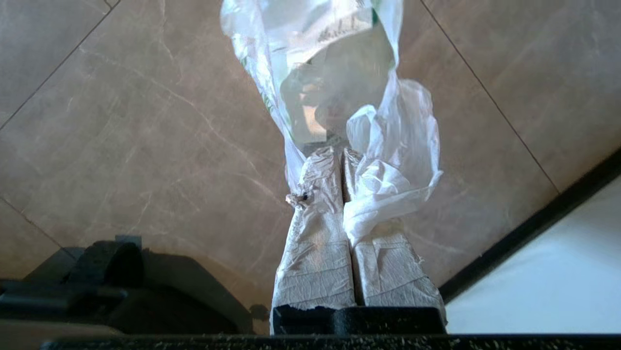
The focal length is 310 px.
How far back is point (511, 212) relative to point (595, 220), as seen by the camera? 9.1 cm
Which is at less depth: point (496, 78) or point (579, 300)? Point (579, 300)
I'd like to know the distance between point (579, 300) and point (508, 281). 12.3 cm
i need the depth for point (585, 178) 65.0 cm
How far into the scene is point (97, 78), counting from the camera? 56.2 cm
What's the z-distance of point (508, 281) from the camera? 59.5 cm
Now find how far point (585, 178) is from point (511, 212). 16.7 cm
